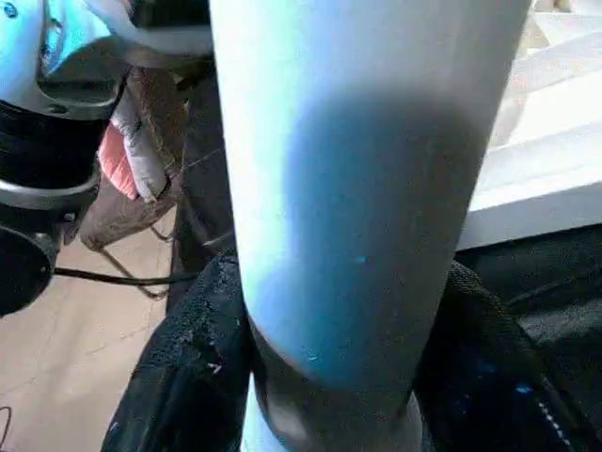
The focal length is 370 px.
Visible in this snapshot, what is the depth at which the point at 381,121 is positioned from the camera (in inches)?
1.83

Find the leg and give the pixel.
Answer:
[357,187]
